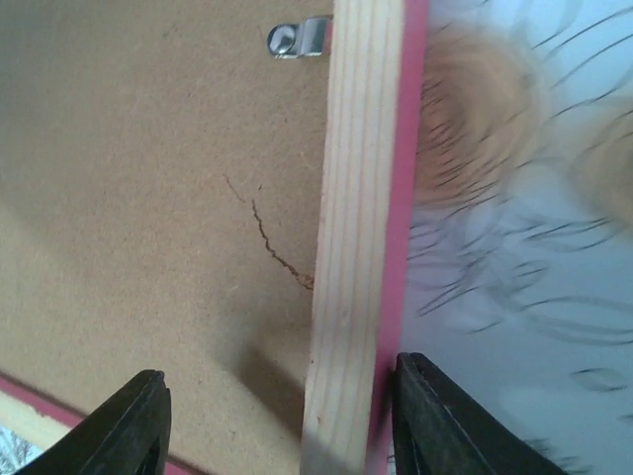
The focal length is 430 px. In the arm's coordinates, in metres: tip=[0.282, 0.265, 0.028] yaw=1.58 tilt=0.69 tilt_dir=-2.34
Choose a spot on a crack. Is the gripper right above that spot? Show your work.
Crack: pixel (303, 279)
Going straight down, the gripper lands at: (299, 371)
Gap right in the image ≈ 0.001 m
Gap up in the image ≈ 0.024 m
Image right, in the arm's axes = (cos(yaw), sin(yaw)) = (cos(1.58), sin(1.58)) = (-0.009, 1.000)
Image up, in the arm's axes = (-sin(yaw), cos(yaw)) = (-1.000, -0.009)
Move = gap right × image right + gap up × image up = 0.001 × (-0.009, 1.000) + 0.024 × (-1.000, -0.009) = (-0.024, 0.001) m
Target = tip + move = (0.282, 0.265) + (-0.024, 0.001) = (0.258, 0.266) m
Length of the move = √((-0.024)² + 0.001²) = 0.024 m
Lined up (within 0.02 m)? 0.024 ≥ 0.02, so no
